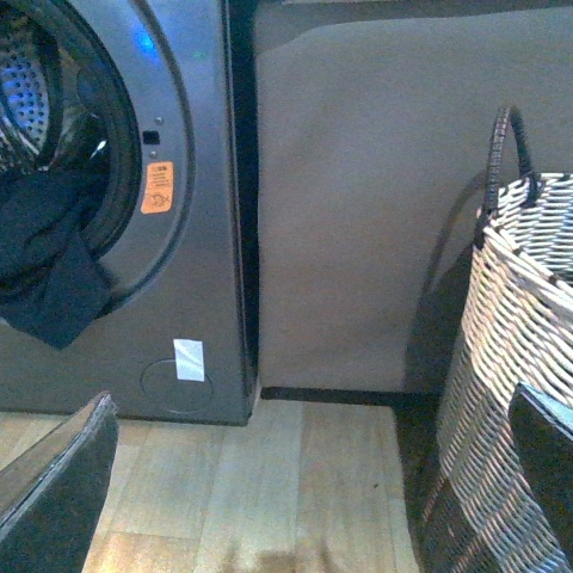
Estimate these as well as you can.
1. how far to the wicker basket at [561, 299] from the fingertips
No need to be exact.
12 inches.
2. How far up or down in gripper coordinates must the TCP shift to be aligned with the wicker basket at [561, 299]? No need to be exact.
Down by 4 inches.
